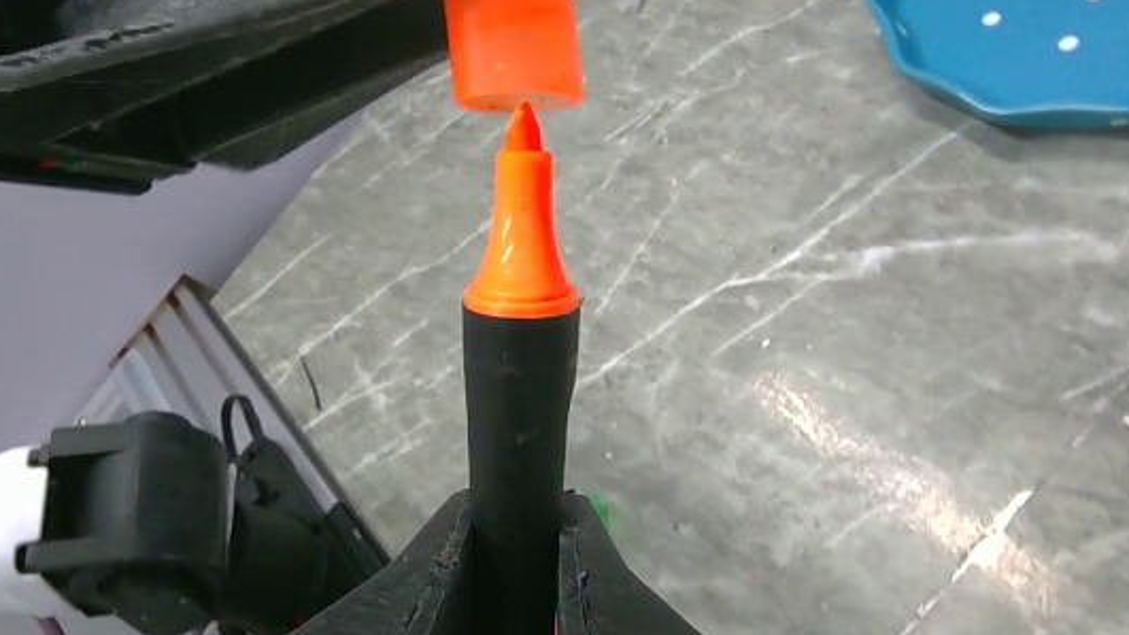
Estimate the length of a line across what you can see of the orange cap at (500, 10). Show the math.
Physical size ~ 1.7 cm
Edge pixels: (448, 16), (572, 3)
Size in the image = sqrt((572 - 448)**2 + (16 - 3)**2) = 125 px
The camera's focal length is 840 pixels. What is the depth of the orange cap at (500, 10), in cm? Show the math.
Depth = focal length * physical size / size in the image = 840 * 1.7 / 125 = 11.4 cm
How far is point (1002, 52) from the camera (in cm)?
36.5
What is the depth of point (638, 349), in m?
0.415
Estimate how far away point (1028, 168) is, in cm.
35.1
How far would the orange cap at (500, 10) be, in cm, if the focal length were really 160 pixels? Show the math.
Depth = focal length * physical size / size in the image = 160 * 1.7 / 125 = 2.2 cm
